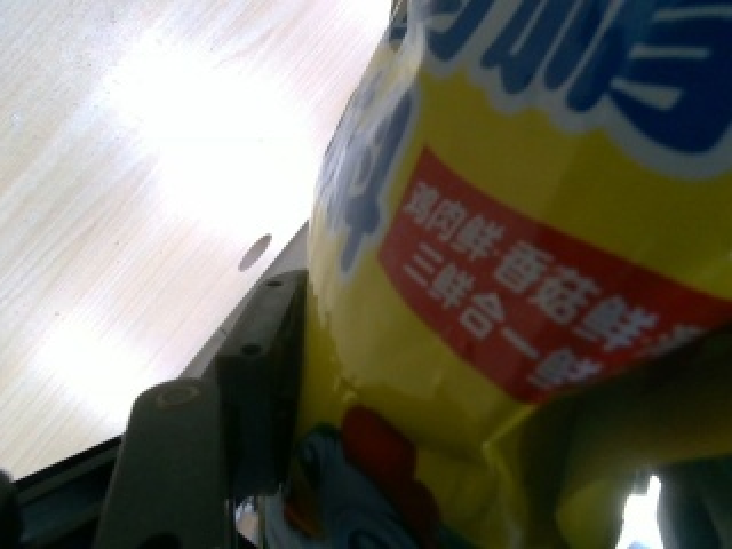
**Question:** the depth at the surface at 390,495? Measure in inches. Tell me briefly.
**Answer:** From the lens, the surface at 390,495 is about 2.6 inches away.

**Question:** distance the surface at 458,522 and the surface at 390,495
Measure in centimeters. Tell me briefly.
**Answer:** Going straight from the surface at 458,522 to the surface at 390,495 covers 1.0 centimeters.

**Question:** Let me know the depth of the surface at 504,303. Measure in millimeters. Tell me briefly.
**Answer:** The surface at 504,303 appears at a camera distance of 53 millimeters.

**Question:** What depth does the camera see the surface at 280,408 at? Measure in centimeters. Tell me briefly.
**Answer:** The surface at 280,408 appears at a camera distance of 8.2 centimeters.

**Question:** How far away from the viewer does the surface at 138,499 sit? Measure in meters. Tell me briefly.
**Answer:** Along the camera's viewing axis, the surface at 138,499 is 0.056 meters out.

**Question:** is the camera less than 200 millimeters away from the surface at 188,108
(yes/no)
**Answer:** No

